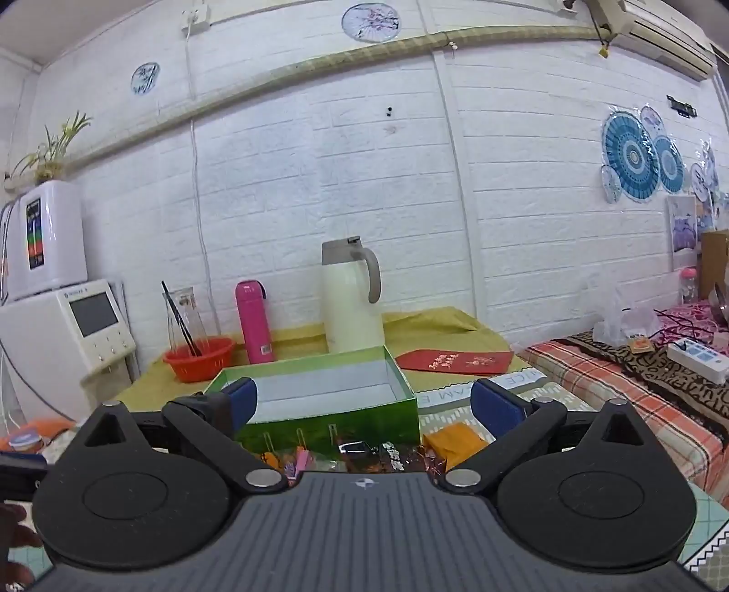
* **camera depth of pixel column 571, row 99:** 70.9 cm
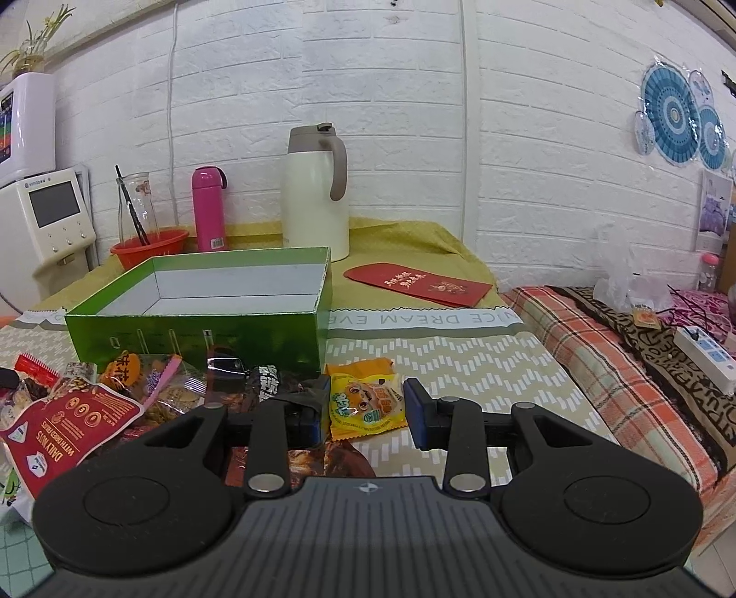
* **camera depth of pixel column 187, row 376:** 23.4 cm
